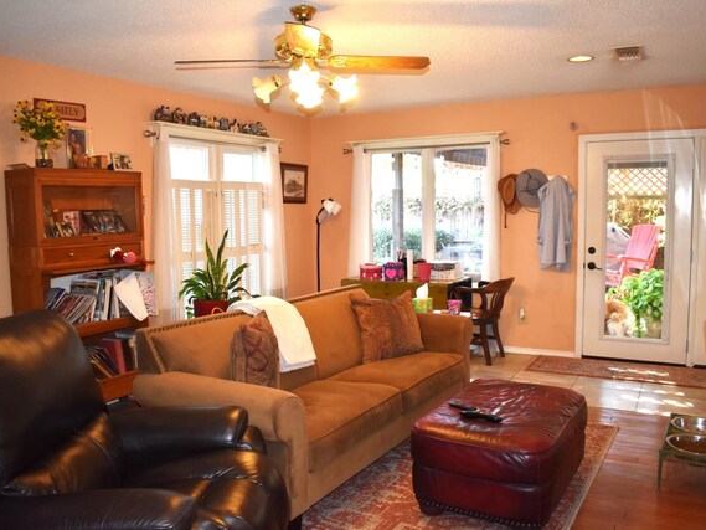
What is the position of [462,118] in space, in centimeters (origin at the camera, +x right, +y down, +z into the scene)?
(108, -144, 642)

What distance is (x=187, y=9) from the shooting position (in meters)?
3.30

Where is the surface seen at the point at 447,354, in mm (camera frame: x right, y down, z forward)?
(624, 592, 4314)

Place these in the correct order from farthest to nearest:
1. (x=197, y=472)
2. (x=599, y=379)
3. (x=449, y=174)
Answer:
(x=449, y=174), (x=599, y=379), (x=197, y=472)

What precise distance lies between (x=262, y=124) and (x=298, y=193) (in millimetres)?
955

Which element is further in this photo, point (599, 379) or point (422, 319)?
point (599, 379)

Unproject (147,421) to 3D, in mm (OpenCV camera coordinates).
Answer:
(-798, 605, 2519)

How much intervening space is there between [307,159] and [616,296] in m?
3.51

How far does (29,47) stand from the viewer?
4014 mm

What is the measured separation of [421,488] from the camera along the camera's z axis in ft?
9.82

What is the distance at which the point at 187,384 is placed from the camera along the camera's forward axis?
9.46 ft

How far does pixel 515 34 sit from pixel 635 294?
3064 mm

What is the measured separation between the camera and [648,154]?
570 cm

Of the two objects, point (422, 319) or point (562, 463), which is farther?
point (422, 319)

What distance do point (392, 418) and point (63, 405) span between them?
5.69ft

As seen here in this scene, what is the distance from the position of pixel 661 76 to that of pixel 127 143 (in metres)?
4.20

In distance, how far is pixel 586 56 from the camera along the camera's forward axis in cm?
440

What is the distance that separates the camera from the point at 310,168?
729cm

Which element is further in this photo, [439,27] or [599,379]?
[599,379]

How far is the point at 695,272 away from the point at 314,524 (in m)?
4.25

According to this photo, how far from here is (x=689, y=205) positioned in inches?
220

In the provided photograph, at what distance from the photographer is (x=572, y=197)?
19.6 feet

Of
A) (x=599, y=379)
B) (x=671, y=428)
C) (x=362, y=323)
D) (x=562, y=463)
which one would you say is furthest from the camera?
(x=599, y=379)
